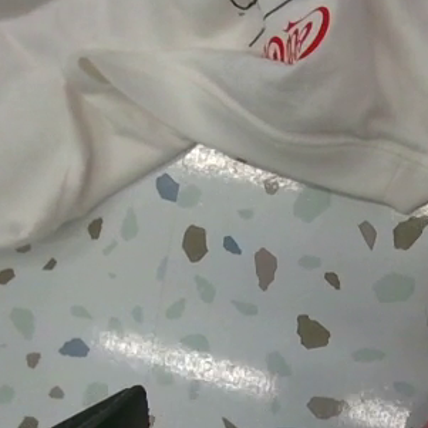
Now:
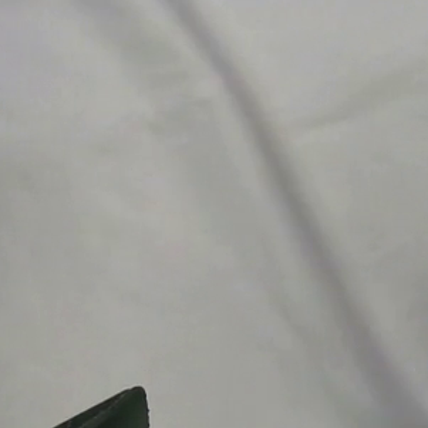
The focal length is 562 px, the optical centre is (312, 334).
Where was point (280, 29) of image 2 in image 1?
out of view
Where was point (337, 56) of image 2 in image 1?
out of view
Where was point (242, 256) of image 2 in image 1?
out of view
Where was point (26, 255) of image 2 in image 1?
out of view
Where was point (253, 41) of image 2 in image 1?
out of view
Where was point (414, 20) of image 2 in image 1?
out of view
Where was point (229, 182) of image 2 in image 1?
out of view
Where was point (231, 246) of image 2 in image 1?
out of view
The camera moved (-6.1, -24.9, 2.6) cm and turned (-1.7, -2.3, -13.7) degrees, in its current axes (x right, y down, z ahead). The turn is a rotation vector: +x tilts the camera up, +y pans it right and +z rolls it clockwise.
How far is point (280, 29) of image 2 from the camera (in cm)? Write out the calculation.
In image 1: out of view, so can't triangulate
Estimated depth ≈ 25.2 cm
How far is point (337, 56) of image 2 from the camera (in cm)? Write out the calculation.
In image 1: out of view, so can't triangulate
Estimated depth ≈ 24.5 cm
